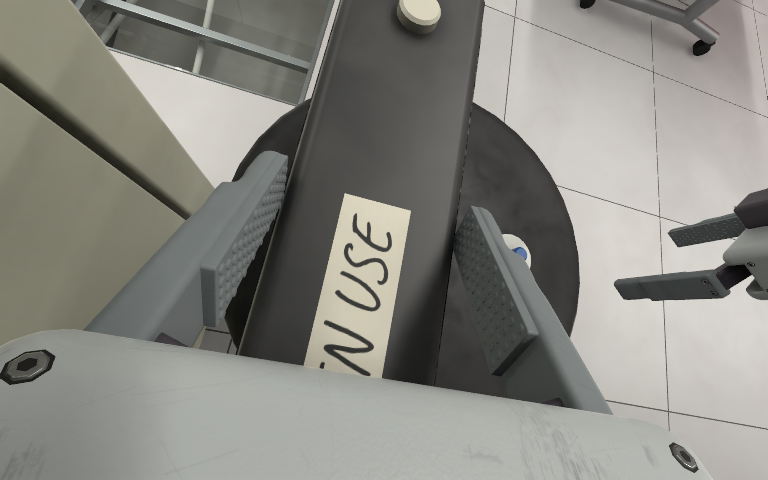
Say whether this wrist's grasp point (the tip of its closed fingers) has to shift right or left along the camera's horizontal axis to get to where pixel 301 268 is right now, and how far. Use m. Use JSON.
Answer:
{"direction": "left", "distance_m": 0.029}

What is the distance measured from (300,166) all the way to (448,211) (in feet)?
0.224

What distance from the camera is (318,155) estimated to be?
0.449 ft

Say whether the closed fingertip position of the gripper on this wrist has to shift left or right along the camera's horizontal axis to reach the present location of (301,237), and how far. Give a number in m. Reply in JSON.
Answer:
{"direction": "left", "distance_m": 0.030}

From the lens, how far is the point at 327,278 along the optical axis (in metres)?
0.126

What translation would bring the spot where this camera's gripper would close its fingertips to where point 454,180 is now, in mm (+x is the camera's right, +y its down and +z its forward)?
(36, -9, 5)

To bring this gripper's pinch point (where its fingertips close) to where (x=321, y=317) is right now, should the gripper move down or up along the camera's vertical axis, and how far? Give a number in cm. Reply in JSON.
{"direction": "down", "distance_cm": 4.9}

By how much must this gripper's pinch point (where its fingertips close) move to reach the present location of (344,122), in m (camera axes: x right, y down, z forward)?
(-0.015, -0.034, -0.002)

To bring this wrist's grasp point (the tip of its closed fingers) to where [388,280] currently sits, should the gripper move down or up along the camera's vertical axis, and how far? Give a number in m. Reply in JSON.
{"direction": "down", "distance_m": 0.036}

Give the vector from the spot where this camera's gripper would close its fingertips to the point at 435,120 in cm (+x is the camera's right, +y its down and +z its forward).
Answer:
(2.8, -3.9, 0.9)

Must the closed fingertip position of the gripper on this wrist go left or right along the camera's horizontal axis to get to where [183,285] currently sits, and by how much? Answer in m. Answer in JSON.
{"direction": "left", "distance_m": 0.038}

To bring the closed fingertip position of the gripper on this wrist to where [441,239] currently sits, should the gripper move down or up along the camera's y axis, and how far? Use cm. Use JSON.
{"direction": "down", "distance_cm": 1.9}

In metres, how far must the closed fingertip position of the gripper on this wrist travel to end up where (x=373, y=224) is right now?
0.016

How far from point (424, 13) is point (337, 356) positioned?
6.50 inches

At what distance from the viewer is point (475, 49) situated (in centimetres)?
17.2

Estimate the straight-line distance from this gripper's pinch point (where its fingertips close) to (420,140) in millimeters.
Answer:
35

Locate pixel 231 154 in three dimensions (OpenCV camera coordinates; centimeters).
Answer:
(-38.7, -21.7, 80.6)

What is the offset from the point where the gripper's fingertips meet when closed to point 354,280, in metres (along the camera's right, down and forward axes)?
(-0.009, 0.035, -0.017)

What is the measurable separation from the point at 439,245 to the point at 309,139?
0.242ft

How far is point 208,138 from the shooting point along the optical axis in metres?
0.802
